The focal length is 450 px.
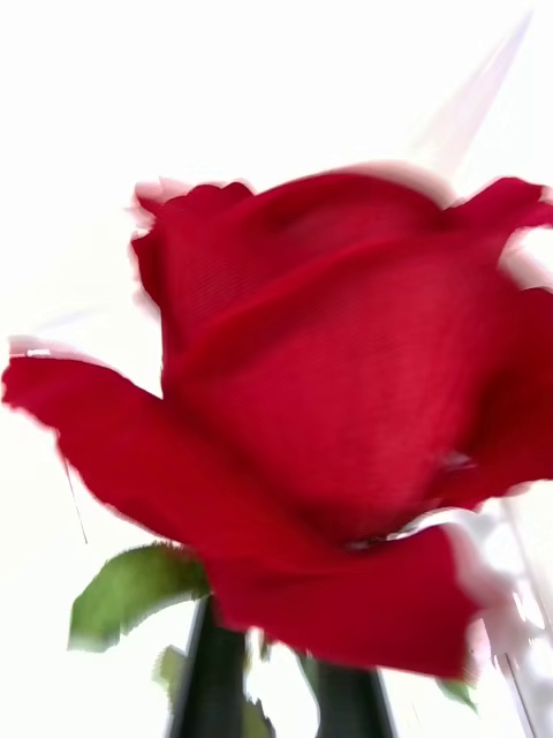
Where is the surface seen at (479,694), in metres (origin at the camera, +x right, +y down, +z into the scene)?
(0.091, 0.141, 0.195)

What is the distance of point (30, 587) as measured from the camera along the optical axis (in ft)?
0.604

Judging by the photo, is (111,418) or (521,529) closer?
(111,418)

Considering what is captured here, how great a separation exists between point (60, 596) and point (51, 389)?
0.468 feet

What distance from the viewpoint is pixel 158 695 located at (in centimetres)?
18.5

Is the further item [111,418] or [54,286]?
[54,286]

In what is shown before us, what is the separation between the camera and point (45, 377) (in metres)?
0.085

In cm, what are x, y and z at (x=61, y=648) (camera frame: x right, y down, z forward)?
(-8.5, 11.3, 18.2)

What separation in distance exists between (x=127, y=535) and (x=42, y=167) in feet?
0.545

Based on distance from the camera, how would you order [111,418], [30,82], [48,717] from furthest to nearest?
[30,82] → [48,717] → [111,418]

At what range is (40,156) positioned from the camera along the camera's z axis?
0.201 metres

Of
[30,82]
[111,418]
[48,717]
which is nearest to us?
[111,418]

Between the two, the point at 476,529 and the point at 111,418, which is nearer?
the point at 111,418

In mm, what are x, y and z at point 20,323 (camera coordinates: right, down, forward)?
(-111, -21, 200)

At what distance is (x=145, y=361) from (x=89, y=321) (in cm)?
3.1

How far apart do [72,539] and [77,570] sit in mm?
13

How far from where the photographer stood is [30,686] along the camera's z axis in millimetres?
180

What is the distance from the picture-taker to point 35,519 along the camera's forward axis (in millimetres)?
188

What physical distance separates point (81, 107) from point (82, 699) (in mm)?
253

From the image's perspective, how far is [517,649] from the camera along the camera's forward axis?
19.7 centimetres

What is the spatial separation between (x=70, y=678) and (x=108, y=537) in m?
0.056

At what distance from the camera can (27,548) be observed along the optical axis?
7.31 inches

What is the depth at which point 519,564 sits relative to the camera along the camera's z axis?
200 mm
